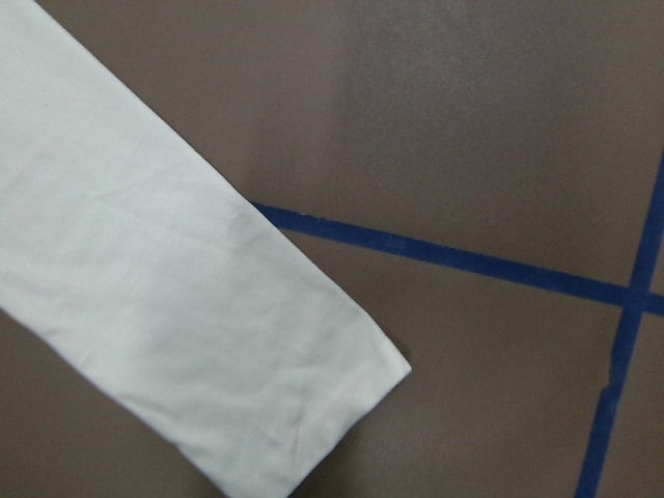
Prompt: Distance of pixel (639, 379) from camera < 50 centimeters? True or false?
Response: True.

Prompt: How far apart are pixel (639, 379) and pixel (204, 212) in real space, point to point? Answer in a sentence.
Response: That's roughly 23.3 centimeters.

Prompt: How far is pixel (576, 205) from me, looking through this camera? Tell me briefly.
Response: Around 23.6 centimeters.

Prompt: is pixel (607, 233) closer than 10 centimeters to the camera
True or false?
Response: False.

